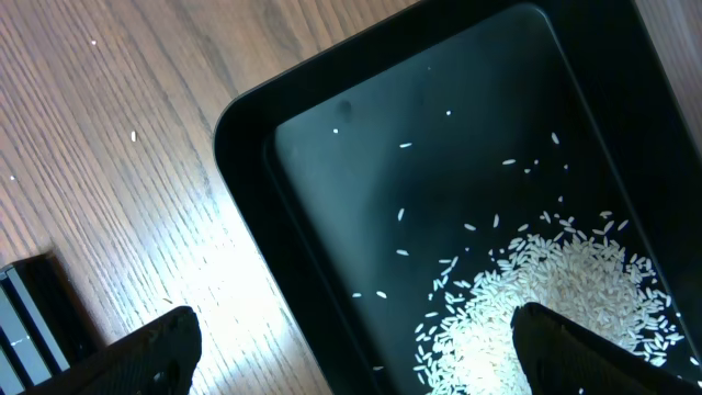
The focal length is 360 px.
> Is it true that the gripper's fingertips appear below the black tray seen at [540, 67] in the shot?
Yes.
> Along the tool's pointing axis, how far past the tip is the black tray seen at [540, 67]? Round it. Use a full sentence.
The axial distance from the jaws to the black tray seen at [540, 67] is 12 centimetres.
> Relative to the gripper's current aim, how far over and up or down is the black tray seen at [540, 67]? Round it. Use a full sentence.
To aim the arm at the black tray seen at [540, 67], jog it 10 centimetres right and 5 centimetres up.
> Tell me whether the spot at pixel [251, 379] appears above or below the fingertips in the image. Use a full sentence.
In the image, the spot at pixel [251, 379] is below the fingertips.
